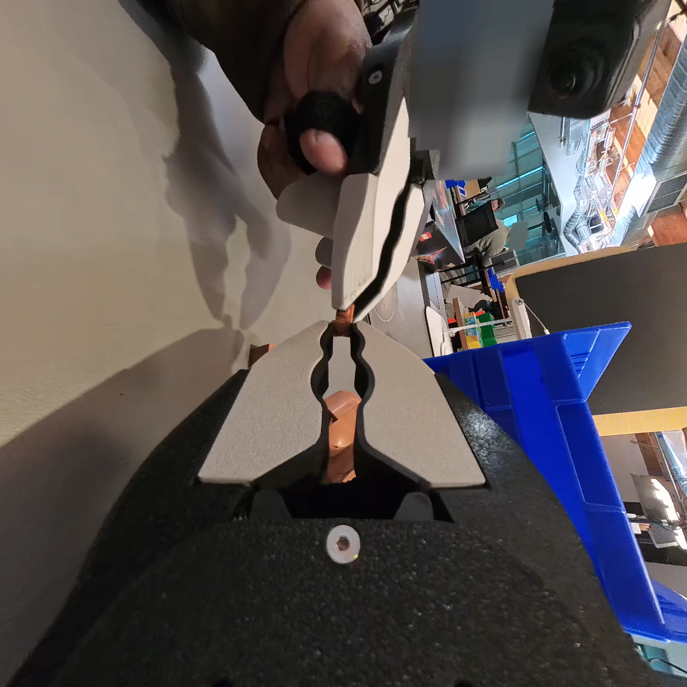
How far is the surface at x=79, y=32 from where the picture was taken? Use metres.
0.141
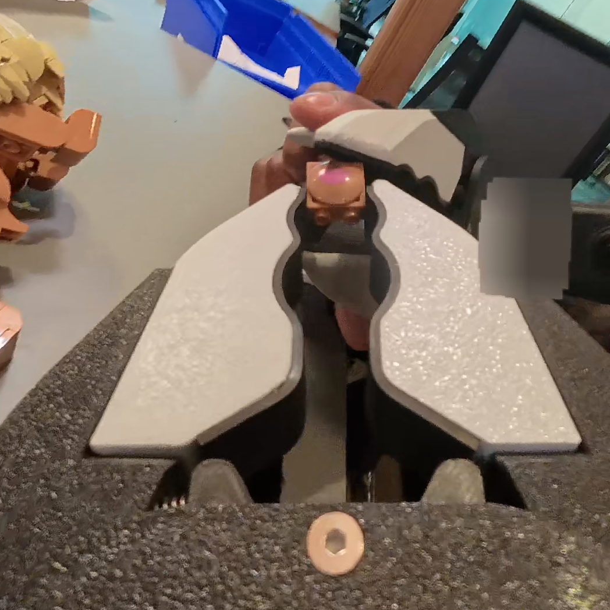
How far is the surface at x=197, y=426 from where the picture was taken? Use metres.
0.071
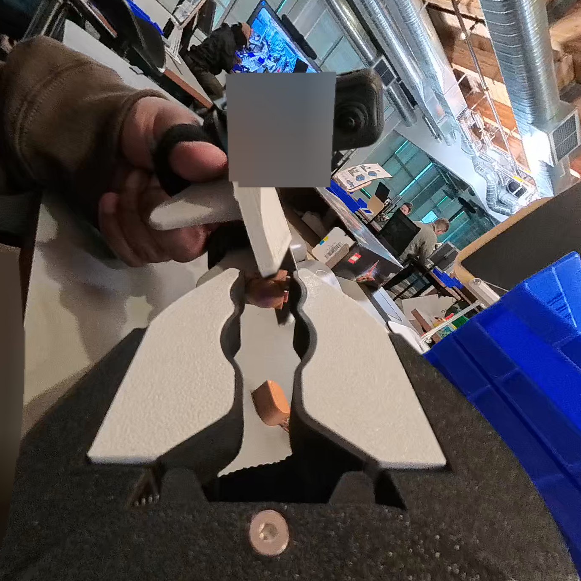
How far is the surface at x=208, y=85 from where the picture was taken? Use metres.
3.588
